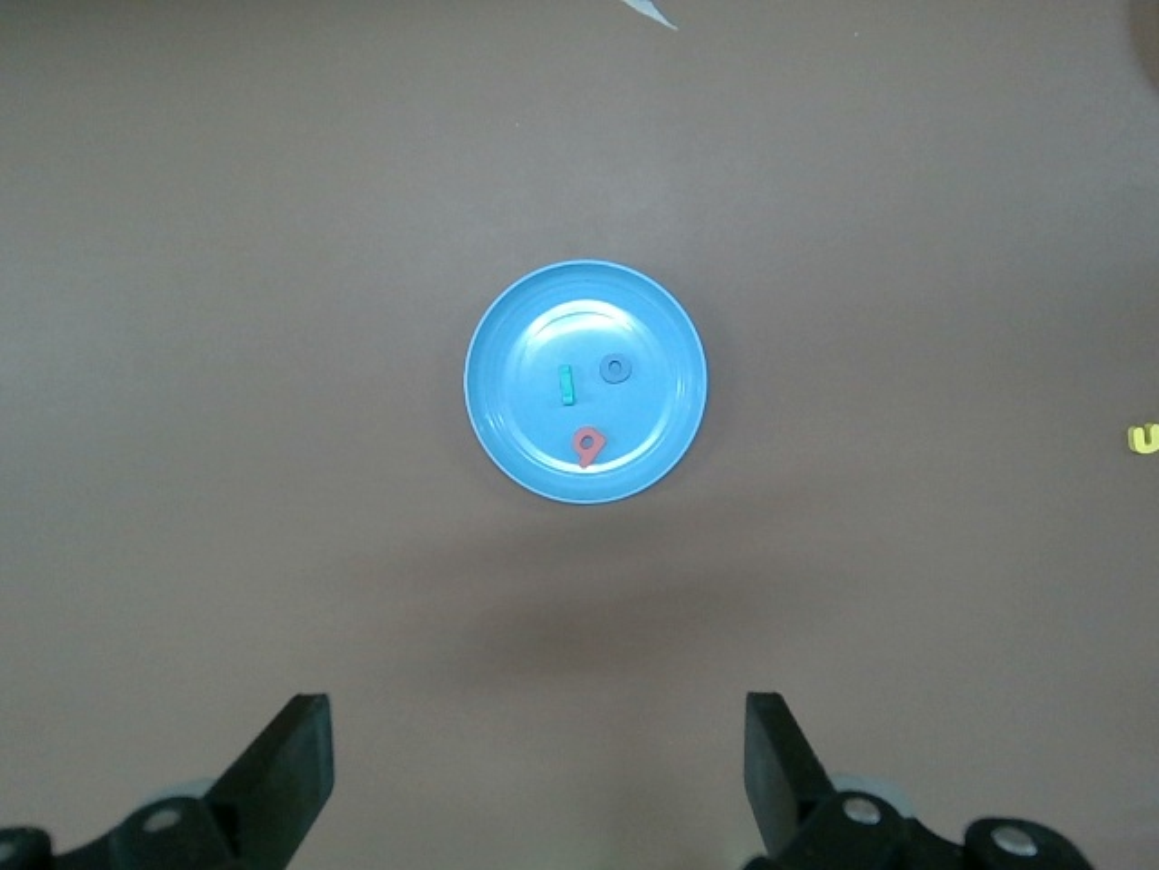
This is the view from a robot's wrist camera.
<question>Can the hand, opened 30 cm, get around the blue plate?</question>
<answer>yes</answer>
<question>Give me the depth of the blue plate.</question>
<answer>58.7 cm</answer>
